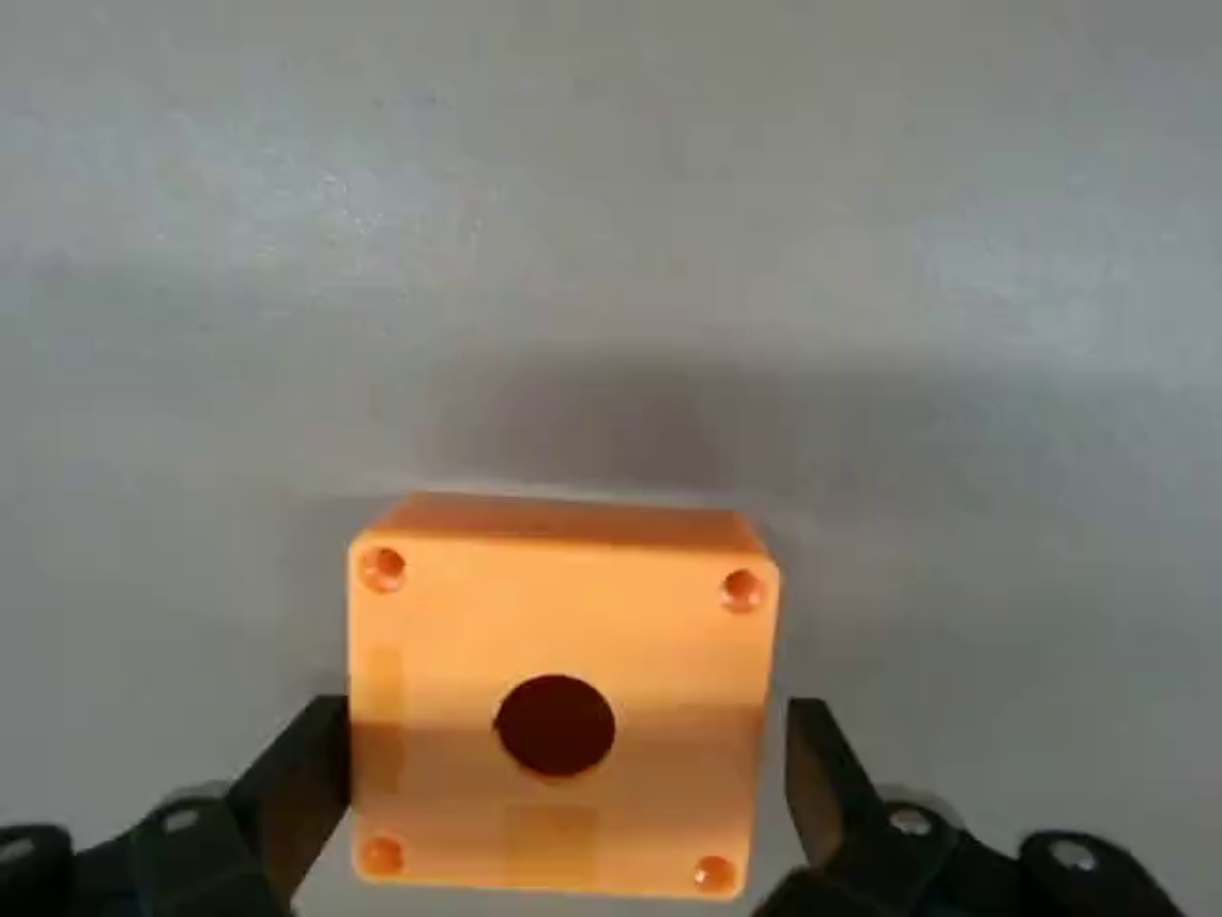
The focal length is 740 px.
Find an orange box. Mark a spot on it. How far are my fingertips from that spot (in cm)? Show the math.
Where the fingertips would meet: pixel (575, 709), depth ≈ 15.6 cm
Orange box: pixel (556, 805), depth ≈ 13.9 cm
Ahead = object depth - fingertip depth = 13.9 - 15.6 = -1.7 cm
Right of the fingertips ≈ -0.3 cm
Down from the fingertips ≈ 1.3 cm
Straight-line distance = √(ahead² + right² + down²) = √((-1.7)² + (-0.3)² + 1.3²) = 2.2 cm
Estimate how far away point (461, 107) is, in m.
0.145
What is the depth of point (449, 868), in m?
0.141
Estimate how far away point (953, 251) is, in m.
0.154
